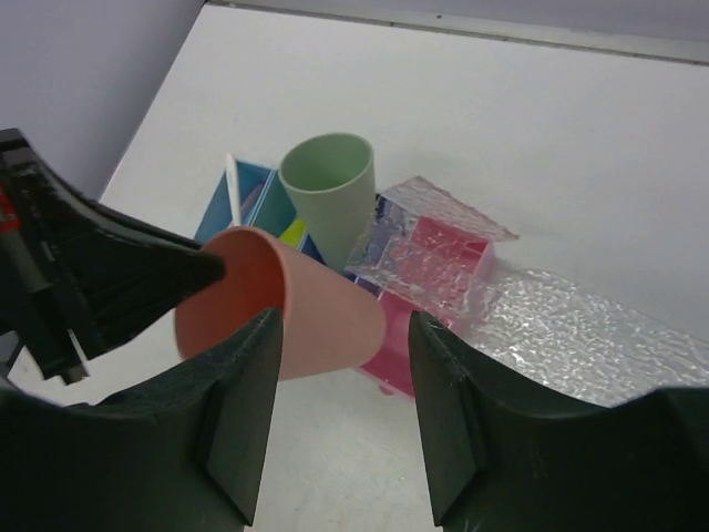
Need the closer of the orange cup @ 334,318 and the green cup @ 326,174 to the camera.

orange cup

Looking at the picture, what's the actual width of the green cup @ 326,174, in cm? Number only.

7.6

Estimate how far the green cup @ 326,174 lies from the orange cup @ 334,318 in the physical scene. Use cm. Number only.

23.1

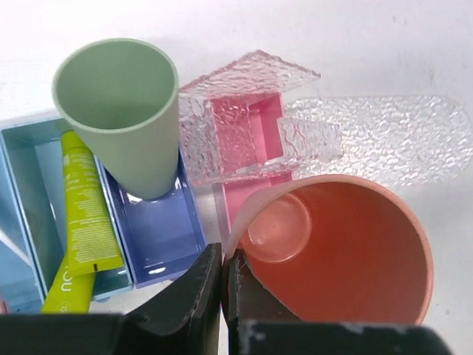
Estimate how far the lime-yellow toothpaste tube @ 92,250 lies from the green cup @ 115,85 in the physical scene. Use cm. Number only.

14.3

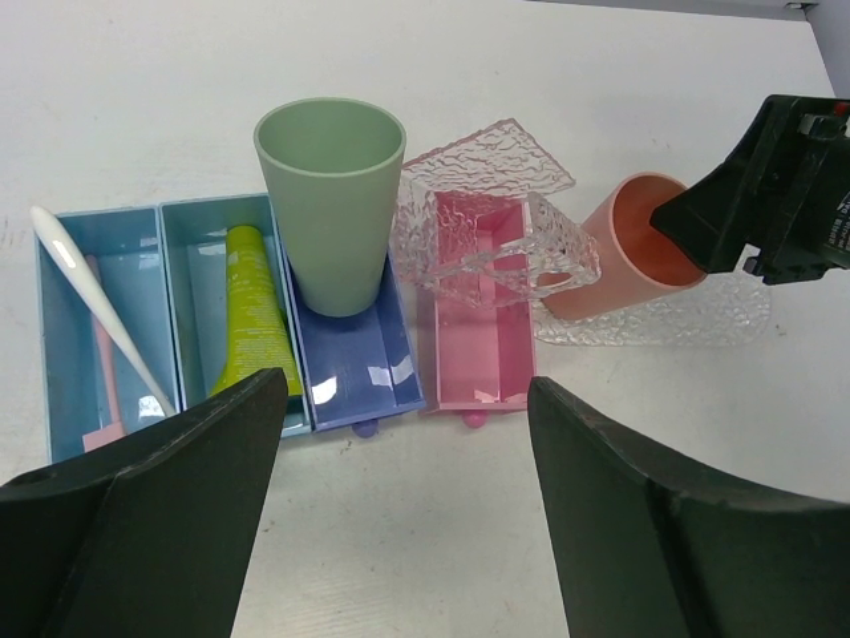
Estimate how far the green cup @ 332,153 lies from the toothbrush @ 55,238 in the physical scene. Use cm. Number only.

18.0

